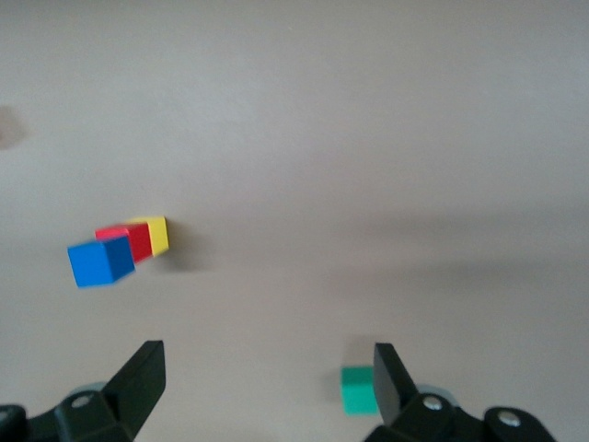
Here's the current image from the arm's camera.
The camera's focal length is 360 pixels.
Query: what correction lines the end effector up with the red block at (138, 232)? horizontal and vertical
Give it in centimeters. Use signs: + is left and up.
Result: (+19.8, +1.0)
Query: what correction lines the end effector up with the yellow cube at (158, 230)? horizontal and vertical
Give it in centimeters. Positive means left and up.
Result: (+19.1, +0.5)
Query: Is the gripper currently to the right of the small matte blue cube at (101, 261), so that it must move left? Answer yes or no.
Result: yes
